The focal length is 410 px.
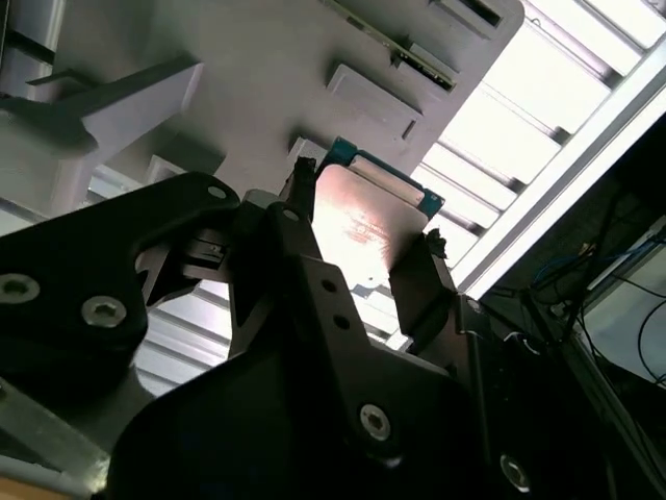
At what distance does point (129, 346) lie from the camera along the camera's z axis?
2.48 inches

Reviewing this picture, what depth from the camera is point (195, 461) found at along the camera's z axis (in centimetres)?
5.3

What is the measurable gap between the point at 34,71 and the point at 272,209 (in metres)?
0.236

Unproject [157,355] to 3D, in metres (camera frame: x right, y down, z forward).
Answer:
(-0.158, 0.098, 0.375)

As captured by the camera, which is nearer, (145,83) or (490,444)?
(490,444)

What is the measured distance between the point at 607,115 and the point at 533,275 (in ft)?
3.754

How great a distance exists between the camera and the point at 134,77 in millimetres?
180

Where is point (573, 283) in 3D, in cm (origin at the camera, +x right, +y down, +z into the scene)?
(72.3, 10.7, 122.1)

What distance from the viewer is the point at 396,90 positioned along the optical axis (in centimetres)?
24.0

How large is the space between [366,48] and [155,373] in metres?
0.335

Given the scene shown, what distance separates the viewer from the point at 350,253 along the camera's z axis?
0.150m

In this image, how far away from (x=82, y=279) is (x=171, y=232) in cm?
2.5

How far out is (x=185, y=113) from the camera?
25.2cm

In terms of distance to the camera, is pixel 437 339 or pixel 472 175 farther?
pixel 472 175

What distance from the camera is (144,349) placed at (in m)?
0.371

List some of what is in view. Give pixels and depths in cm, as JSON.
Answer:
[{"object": "cpu", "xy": [364, 223], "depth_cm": 14.4}]

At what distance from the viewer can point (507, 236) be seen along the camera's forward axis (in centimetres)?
29.8

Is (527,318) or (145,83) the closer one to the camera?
(145,83)
